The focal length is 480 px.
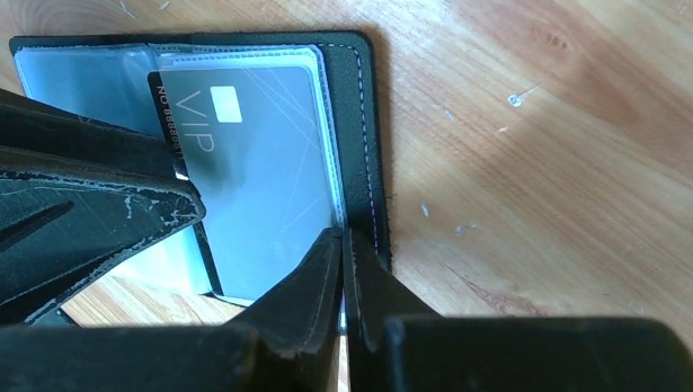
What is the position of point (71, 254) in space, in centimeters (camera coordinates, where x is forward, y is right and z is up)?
(14.0, -8.0, -1.7)

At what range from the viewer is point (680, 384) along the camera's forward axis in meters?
0.03

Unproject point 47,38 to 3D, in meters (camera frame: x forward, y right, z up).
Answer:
(0.178, -0.112, 0.059)

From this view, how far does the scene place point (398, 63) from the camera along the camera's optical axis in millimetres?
122

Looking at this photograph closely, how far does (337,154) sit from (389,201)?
0.02m

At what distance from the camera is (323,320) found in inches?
3.11

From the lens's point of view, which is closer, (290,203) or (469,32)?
(469,32)

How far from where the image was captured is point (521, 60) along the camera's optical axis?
0.356ft

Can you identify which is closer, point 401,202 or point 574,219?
point 574,219

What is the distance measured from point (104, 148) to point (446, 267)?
0.11 metres

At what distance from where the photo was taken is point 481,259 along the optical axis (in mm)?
137

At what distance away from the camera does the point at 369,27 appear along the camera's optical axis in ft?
0.40

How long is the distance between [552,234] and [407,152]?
0.141ft

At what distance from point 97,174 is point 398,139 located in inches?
3.25

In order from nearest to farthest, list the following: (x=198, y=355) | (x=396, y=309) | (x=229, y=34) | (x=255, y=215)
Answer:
(x=198, y=355) → (x=396, y=309) → (x=229, y=34) → (x=255, y=215)

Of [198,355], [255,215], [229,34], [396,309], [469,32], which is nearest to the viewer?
[198,355]

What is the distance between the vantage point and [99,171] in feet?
0.43

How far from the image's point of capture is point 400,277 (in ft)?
0.50

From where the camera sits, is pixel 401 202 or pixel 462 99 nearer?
pixel 462 99

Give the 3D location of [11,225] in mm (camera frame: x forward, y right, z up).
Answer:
(129, -90, -8)

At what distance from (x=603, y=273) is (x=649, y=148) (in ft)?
0.11

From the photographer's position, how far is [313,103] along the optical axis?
5.20 inches

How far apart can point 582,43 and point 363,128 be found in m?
0.06
